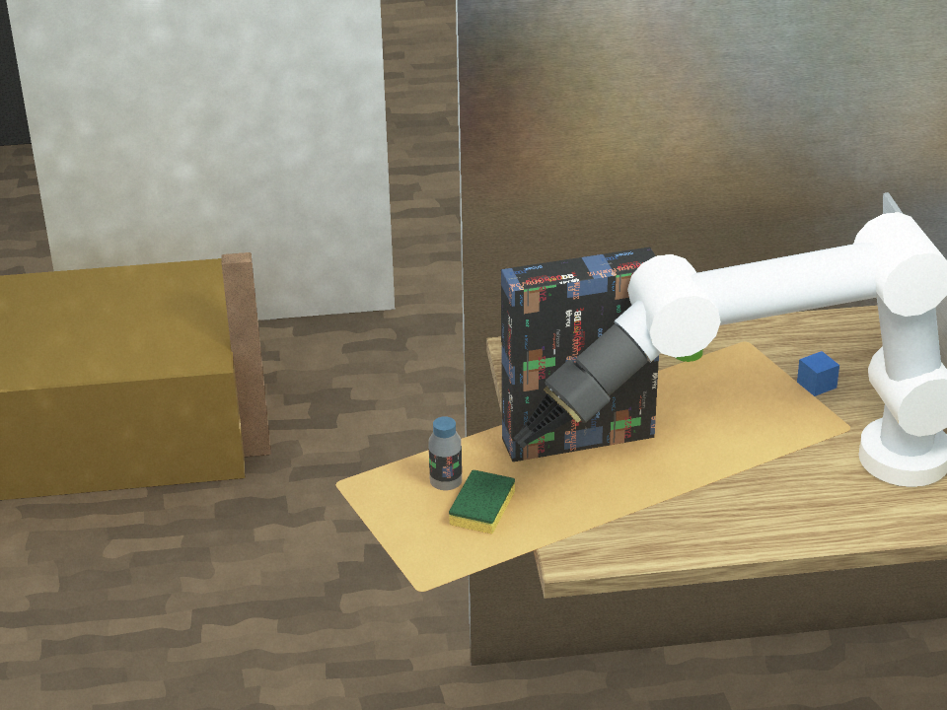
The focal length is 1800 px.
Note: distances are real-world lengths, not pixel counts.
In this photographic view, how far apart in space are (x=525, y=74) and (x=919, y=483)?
0.85m

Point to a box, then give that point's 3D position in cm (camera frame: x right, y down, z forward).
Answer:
(558, 333), at (11.2, -2.8, 235.1)

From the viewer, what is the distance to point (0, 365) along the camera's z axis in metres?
3.73

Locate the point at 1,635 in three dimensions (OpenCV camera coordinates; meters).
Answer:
(-0.916, 0.544, 3.483)

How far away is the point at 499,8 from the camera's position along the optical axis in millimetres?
2638

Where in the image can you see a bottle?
(445,455)

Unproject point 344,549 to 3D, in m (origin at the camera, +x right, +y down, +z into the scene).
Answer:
(-0.263, 0.399, 3.675)

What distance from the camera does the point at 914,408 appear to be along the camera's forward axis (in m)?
2.33

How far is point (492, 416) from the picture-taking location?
306.6 cm

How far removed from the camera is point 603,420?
2.45 metres

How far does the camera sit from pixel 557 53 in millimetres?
2692

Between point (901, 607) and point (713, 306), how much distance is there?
1.43 metres

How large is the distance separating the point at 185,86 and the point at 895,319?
215.3 cm

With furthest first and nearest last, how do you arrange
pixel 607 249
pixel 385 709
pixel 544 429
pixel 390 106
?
pixel 390 106 → pixel 385 709 → pixel 607 249 → pixel 544 429

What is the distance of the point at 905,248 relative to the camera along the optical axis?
2201 mm

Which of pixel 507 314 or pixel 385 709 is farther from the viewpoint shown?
pixel 385 709

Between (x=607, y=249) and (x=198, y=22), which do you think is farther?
(x=198, y=22)

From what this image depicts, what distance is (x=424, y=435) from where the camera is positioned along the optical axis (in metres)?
3.99

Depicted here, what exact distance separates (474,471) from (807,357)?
1.744ft
